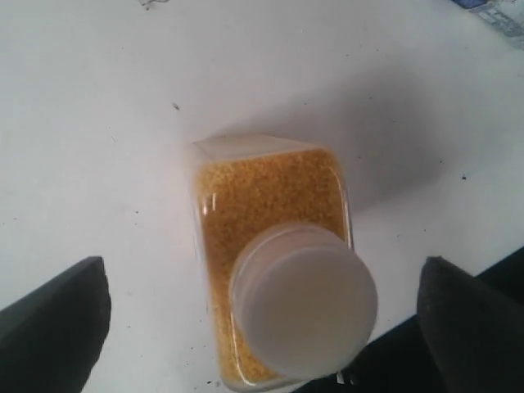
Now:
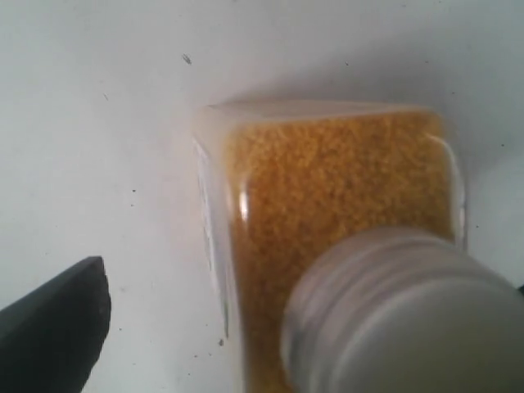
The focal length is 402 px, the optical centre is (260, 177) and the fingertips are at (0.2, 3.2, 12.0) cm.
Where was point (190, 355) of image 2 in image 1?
[187, 348]
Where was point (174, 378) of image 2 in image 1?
[175, 368]
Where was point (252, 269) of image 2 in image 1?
[215, 255]
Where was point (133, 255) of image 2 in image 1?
[135, 265]
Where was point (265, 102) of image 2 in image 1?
[231, 141]
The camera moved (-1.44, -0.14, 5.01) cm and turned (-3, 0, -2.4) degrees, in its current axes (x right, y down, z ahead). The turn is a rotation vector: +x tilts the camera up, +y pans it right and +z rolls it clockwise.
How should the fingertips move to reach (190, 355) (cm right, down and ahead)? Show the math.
In image 1: (187, 348)
Lens distortion: small
With the camera's turn undone = (187, 348) rotated by (3, 0, 2.4) degrees = (182, 321)
Shift in y = 321 - 355 = -34 px
Pixels from centre = 321 - 177 = 144 px
Depth = (focal length * move down - pixels from centre * move ahead) / shift = (402 * (-0.14) - 144 * 5.01) / (-34) = (-56.28 - 721.44) / (-34) = -777.72 / (-34) = 22.9 cm
Right of the camera = (x - centre x) * depth / focal length = (190 - 260) * 22.9 / 402 = -4.0 cm
Down from the camera = (y - centre y) * depth / focal length = (355 - 177) * 22.9 / 402 = 10.1 cm
From the fingertips = (right, down, depth) - fingertips = (-4.0, 10.1, 22.9) - (0.2, 3.2, 12.0) = (-4.2, 6.9, 10.9) cm
Would closing now pinch that exact spot? no
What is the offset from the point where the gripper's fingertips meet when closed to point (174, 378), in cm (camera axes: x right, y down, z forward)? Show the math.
In image 1: (175, 368)
Lens distortion: small
With the camera's turn undone = (175, 368) rotated by (3, 0, 2.4) degrees = (170, 339)
Shift in y = 339 - 378 = -39 px
Pixels from centre = 339 - 177 = 162 px
Depth = (focal length * move down - pixels from centre * move ahead) / shift = (402 * (-0.14) - 162 * 5.01) / (-39) = (-56.28 - 811.62) / (-39) = -867.9 / (-39) = 22.3 cm
Right of the camera ≈ -4.7 cm
Down from the camera ≈ 11.0 cm
From the fingertips = (right, down, depth) - fingertips = (-4.7, 11.0, 22.3) - (0.2, 3.2, 12.0) = (-4.9, 7.8, 10.3) cm
Would closing now pinch that exact spot? no
